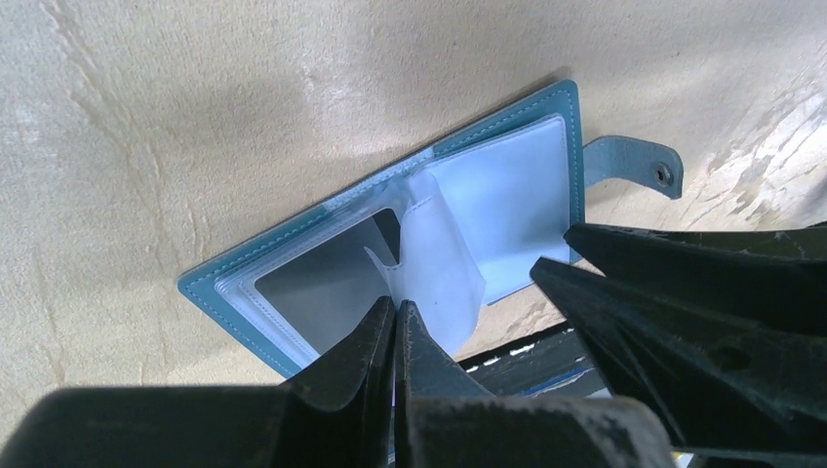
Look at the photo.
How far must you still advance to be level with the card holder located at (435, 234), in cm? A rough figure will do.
3 centimeters from the fingertips.
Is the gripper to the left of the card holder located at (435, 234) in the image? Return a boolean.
True
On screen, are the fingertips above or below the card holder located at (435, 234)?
The fingertips appear below the card holder located at (435, 234) in the image.
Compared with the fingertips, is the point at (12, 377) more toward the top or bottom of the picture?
The point at (12, 377) is nearer the bottom of the picture than the fingertips.
